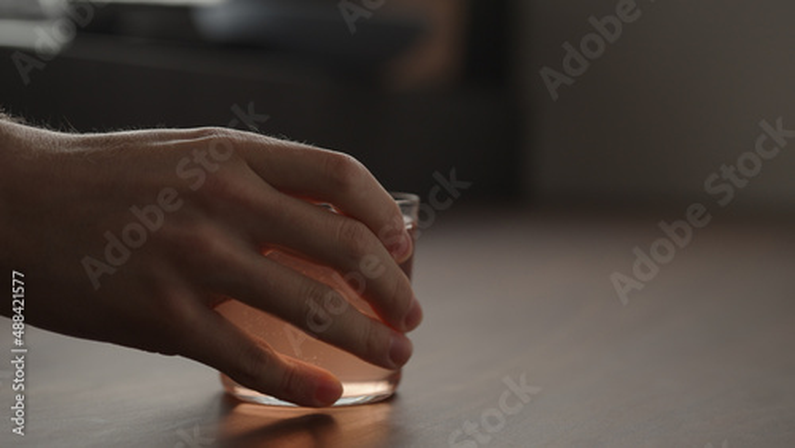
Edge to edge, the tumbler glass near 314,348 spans 7.9 centimetres.
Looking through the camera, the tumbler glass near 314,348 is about 74.3 centimetres away.
